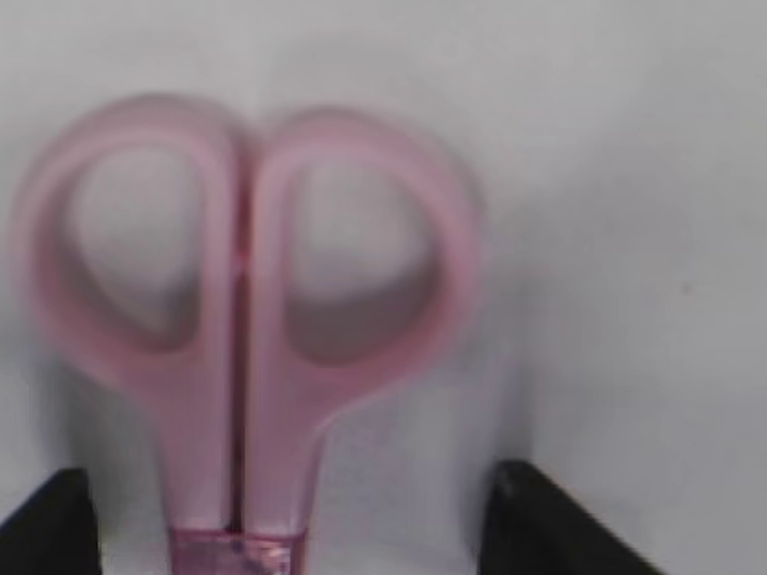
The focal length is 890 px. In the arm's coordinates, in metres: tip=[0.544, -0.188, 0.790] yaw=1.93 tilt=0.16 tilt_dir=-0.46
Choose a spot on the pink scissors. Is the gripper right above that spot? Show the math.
Pink scissors: at (245, 396)
Going straight down, the gripper lands at: (285, 492)
Offset right in the picture ≈ -0.006 m
Offset up in the picture ≈ 0.016 m
Picture right, in the arm's axes = (cos(yaw), sin(yaw)) = (cos(1.93), sin(1.93)) = (-0.352, 0.936)
Picture up, in the arm's axes = (-sin(yaw), cos(yaw)) = (-0.936, -0.352)
Move = offset right · picture right + offset up · picture up = -0.006 · (-0.352, 0.936) + 0.016 · (-0.936, -0.352) = (-0.013, -0.011) m
Target = tip + move = (0.544, -0.188) + (-0.013, -0.011) = (0.531, -0.199) m
Length of the move = √((-0.013)² + (-0.011)²) = 0.017 m
Lined up (within 0.02 m)? 0.017 < 0.02, so yes
